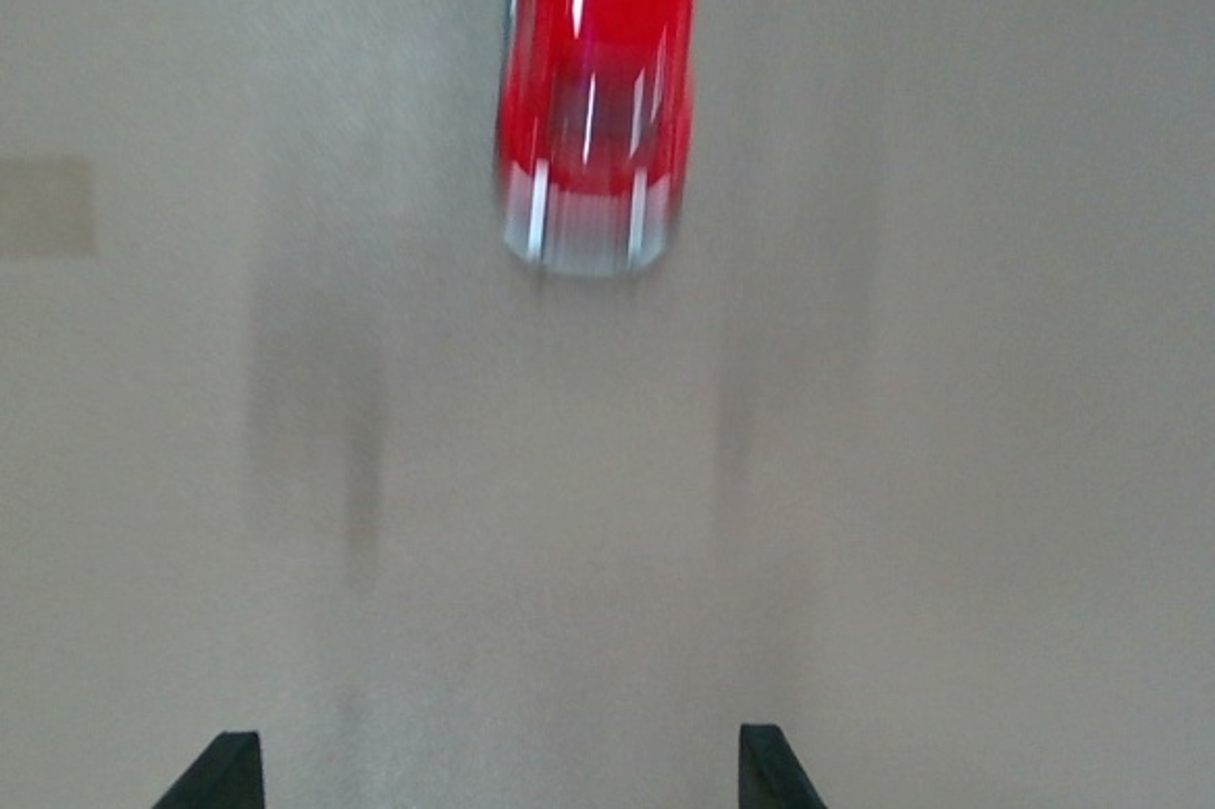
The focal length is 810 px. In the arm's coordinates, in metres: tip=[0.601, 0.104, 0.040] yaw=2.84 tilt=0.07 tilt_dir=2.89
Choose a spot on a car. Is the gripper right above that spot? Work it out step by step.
Car: at (598, 34)
Spot straight below the gripper: (504, 669)
Gap right in the image ≈ 0.023 m
Gap up in the image ≈ 0.142 m
Image right, in the arm's axes = (cos(yaw), sin(yaw)) = (cos(2.84), sin(2.84)) = (-0.955, 0.297)
Image up, in the arm's axes = (-sin(yaw), cos(yaw)) = (-0.297, -0.955)
Move = gap right × image right + gap up × image up = 0.023 × (-0.955, 0.297) + 0.142 × (-0.297, -0.955) = (-0.064, -0.129) m
Goal = tip + move = (0.601, 0.104) + (-0.064, -0.129) = (0.537, -0.025) m
Length of the move = √((-0.064)² + (-0.129)²) = 0.144 m
Lined up (within 0.02 m)? 0.144 ≥ 0.02, so no
